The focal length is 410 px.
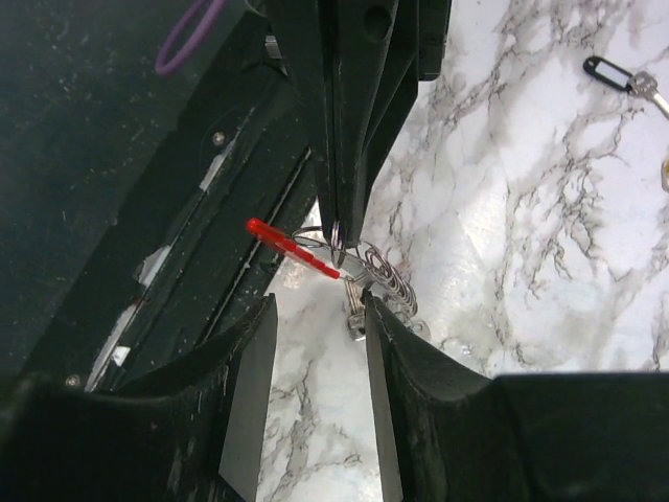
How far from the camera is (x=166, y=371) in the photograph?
8.5cm

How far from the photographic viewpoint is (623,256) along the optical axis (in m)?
0.33

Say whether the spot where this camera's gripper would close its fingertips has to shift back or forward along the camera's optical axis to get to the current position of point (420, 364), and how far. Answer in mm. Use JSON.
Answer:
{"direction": "back", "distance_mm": 62}

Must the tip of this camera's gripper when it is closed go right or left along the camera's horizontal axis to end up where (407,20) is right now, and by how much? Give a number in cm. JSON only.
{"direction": "right", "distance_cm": 3.1}

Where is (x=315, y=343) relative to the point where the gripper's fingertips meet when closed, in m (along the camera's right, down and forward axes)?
(-0.012, 0.053, 0.182)

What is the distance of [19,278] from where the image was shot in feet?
1.17

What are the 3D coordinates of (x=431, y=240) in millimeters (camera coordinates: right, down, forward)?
(79, -11, 344)

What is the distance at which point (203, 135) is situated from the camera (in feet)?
1.24

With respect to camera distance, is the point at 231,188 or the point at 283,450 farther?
the point at 231,188

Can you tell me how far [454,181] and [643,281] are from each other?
0.559 ft

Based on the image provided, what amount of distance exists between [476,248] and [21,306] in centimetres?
39.3

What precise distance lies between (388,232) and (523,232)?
0.11 metres

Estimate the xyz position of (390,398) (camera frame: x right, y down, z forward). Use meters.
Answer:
(0.011, 0.031, 0.088)

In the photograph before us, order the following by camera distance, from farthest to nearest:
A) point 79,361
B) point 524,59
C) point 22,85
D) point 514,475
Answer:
point 22,85, point 524,59, point 79,361, point 514,475

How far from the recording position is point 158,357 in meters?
0.34

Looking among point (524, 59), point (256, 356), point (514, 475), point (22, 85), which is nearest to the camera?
point (514, 475)

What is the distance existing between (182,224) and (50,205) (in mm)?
129

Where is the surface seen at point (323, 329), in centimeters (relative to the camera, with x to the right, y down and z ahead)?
(-1.1, 6.2, 33.3)

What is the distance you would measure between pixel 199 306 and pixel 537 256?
0.934 ft

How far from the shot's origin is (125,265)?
35.4cm

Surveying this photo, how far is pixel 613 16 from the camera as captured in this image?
15.05 inches

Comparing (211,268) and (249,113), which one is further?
(249,113)

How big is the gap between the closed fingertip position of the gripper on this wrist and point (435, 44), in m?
0.11

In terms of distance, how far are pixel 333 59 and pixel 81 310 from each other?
325 millimetres

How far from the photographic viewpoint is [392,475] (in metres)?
0.09

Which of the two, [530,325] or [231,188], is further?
[231,188]

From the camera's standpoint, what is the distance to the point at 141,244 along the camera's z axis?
357mm
